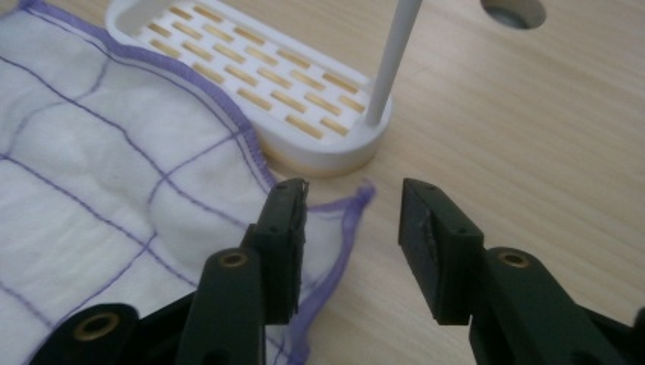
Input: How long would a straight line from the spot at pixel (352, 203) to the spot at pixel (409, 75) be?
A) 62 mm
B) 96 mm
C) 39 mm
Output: B) 96 mm
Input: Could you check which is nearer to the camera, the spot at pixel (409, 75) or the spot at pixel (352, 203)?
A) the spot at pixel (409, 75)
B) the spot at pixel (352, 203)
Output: B) the spot at pixel (352, 203)
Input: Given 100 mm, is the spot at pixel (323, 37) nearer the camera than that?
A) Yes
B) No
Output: B) No
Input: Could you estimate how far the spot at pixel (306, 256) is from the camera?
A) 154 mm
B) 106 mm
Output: A) 154 mm
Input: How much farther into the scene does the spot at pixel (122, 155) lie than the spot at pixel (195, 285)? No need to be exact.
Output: 24 mm
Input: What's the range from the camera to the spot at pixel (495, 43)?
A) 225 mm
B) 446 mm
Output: A) 225 mm
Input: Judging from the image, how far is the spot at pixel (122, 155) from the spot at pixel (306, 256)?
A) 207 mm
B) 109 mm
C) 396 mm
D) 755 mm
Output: B) 109 mm
